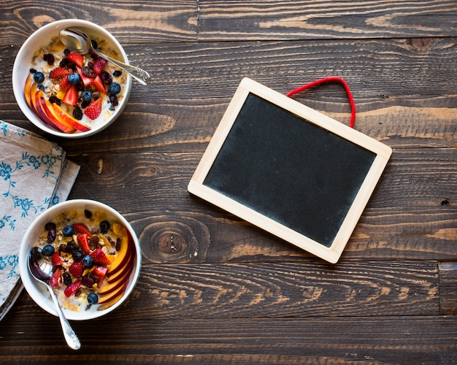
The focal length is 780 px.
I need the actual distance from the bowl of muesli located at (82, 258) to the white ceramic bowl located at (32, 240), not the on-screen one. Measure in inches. About 2.4 in.
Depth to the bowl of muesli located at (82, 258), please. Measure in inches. About 35.9 in.
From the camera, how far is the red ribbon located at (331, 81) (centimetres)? About 95.6 cm.
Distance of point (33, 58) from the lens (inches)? About 36.4 in.
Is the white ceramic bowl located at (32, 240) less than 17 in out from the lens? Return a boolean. False
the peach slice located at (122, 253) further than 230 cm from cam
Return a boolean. False
